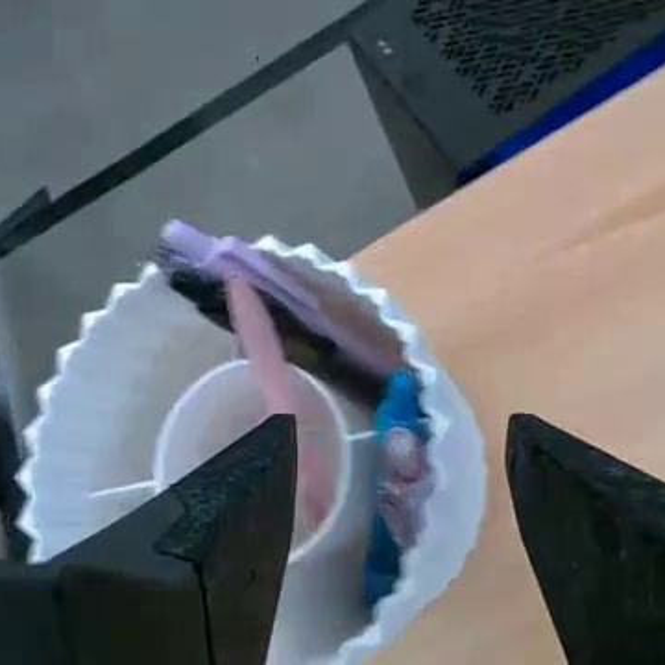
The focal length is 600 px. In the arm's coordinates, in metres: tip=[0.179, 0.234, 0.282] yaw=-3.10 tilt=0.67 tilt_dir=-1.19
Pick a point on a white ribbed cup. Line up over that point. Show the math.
White ribbed cup: pixel (109, 407)
Spot straight below the gripper: (471, 479)
Error right in the picture: about -0.102 m
Error up in the picture: about 0.019 m
Picture right, in the arm's axes = (cos(yaw), sin(yaw)) = (cos(-3.10), sin(-3.10)) = (-0.999, -0.042)
Picture up, in the arm's axes = (-sin(yaw), cos(yaw)) = (0.042, -0.999)
Move = error right * picture right + error up * picture up = -0.102 * (-0.999, -0.042) + 0.019 * (0.042, -0.999) = (0.103, -0.015) m
New position = tip + move = (0.179, 0.234) + (0.103, -0.015) = (0.282, 0.219) m
Distance to move = sqrt(0.103^2 + (-0.015)^2) = 0.104 m
Already lined up (within 0.02 m)? 0.104 >= 0.02, so no
